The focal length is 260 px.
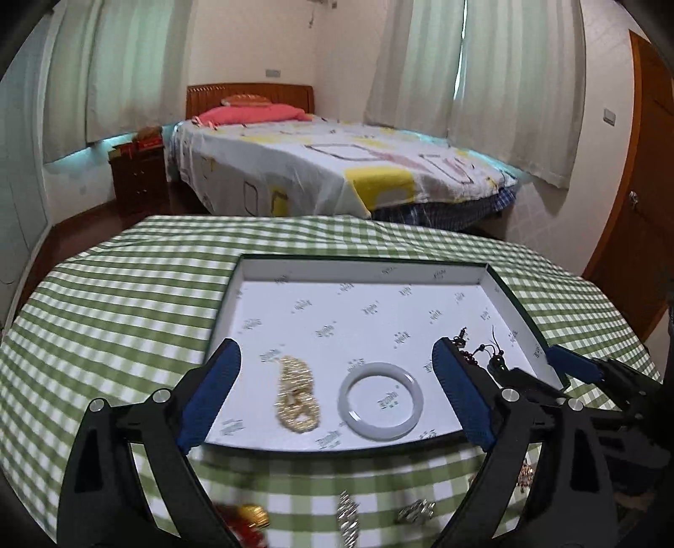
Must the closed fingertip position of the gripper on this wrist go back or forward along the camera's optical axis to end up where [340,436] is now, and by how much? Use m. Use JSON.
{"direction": "forward", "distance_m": 0.033}

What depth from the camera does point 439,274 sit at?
0.320 meters

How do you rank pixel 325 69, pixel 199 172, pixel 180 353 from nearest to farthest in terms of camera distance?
pixel 180 353 → pixel 199 172 → pixel 325 69

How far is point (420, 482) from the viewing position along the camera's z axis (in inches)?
5.27

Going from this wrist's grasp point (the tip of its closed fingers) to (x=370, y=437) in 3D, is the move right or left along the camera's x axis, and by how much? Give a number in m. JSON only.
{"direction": "right", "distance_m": 0.024}

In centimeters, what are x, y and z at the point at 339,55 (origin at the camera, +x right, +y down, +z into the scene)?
(2.3, -213.8, 189.3)

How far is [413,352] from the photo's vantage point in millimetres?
235

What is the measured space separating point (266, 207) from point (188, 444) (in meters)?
0.718

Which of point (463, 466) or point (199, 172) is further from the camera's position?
point (199, 172)

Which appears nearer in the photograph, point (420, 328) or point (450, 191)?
point (420, 328)

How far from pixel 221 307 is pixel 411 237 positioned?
374mm

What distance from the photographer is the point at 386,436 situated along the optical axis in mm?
164

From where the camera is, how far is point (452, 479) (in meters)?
0.132

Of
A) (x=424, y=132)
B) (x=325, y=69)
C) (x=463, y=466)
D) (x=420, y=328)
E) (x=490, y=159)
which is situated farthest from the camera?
(x=325, y=69)

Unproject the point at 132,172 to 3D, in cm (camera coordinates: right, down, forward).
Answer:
(-148.2, -72.4, 133.3)

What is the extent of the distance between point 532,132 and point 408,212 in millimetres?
1260

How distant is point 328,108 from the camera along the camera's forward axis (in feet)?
7.496

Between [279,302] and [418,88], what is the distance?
6.291 ft

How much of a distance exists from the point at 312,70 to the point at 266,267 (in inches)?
114.87

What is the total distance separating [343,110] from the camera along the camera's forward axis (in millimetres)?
2154

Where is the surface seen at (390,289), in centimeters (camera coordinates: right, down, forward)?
(6.4, 2.0, 30.9)

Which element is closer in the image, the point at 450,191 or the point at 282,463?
the point at 282,463

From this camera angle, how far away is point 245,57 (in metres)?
1.692

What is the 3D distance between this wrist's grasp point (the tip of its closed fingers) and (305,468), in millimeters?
103

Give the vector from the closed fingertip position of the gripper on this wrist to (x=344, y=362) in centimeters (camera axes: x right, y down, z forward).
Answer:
(0.6, 4.4, 8.9)

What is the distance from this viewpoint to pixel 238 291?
273 millimetres

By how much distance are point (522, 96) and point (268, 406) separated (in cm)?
180.7
